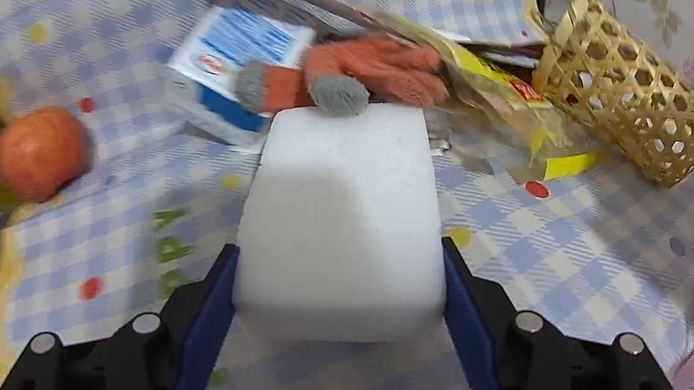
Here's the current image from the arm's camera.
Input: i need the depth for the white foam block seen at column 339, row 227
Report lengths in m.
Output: About 0.116 metres
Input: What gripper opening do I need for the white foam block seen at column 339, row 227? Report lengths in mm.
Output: About 65 millimetres
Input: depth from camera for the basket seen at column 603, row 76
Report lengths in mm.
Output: About 191 millimetres
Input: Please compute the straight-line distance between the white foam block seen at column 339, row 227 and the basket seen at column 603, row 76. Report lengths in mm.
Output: About 199 millimetres
